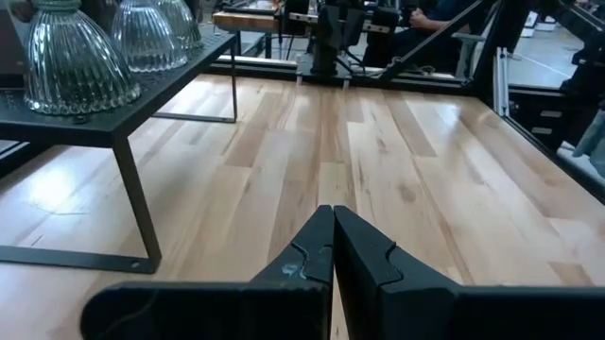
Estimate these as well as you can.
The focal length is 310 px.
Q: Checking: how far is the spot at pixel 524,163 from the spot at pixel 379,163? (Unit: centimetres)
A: Somewhere around 22.3 cm.
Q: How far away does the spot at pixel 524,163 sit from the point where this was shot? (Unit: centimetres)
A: Maybe 45.0 cm.
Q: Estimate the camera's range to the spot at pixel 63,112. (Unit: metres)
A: Looks like 0.191 m.
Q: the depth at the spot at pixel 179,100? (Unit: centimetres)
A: 56.4 cm.
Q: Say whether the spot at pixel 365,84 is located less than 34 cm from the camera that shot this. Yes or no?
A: no
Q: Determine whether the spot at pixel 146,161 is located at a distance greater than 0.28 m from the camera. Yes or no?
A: yes
